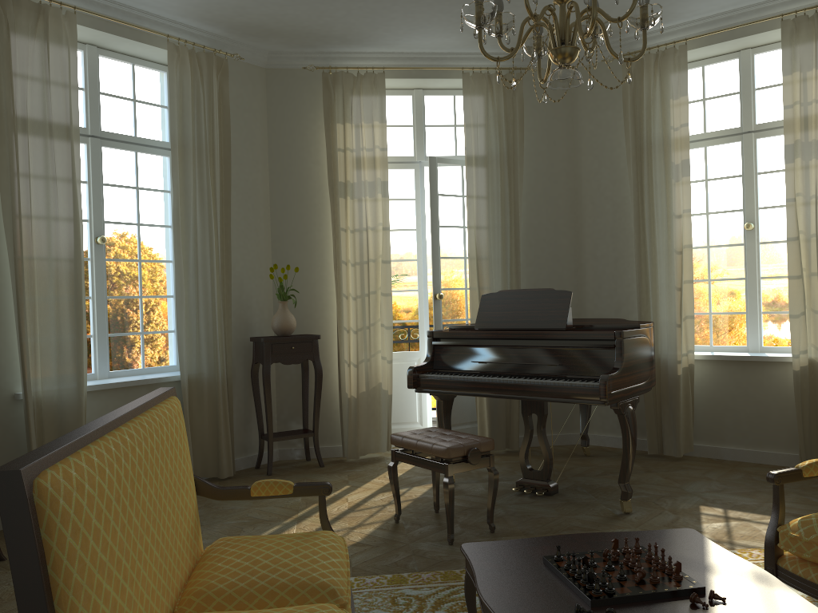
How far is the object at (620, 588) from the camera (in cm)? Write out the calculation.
Endpoints: (559, 579), (706, 588)
Real span ≈ 45.8 cm
Span in the image = sqrt((706 - 559)^2 + (588 - 579)^2) = 147 px
Focal length ≈ 710 px
Depth = focal length * real span / span in the image = 710 * 45.8 / 147 = 221.2 cm
